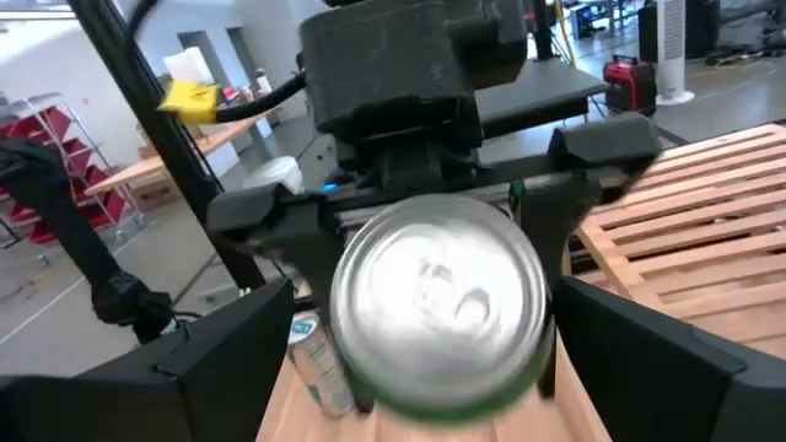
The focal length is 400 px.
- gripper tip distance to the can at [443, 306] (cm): 1.2
